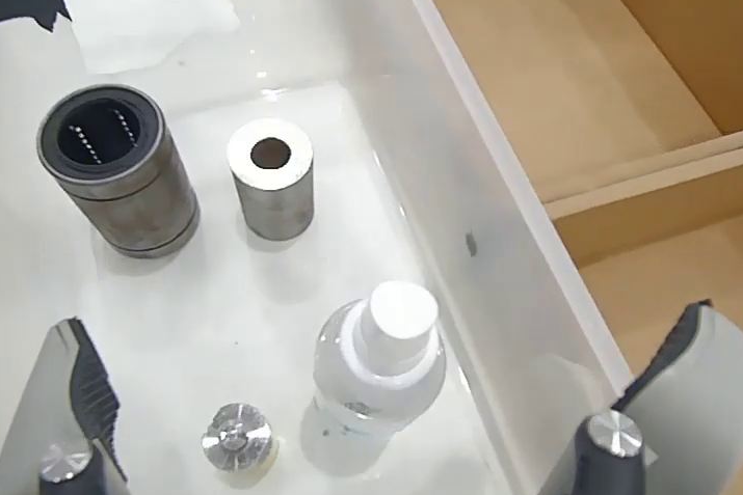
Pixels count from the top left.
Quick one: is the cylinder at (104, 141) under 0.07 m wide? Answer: yes
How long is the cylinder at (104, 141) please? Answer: Maybe 82 mm.
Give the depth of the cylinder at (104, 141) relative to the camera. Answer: The camera is 229 mm from the cylinder at (104, 141).
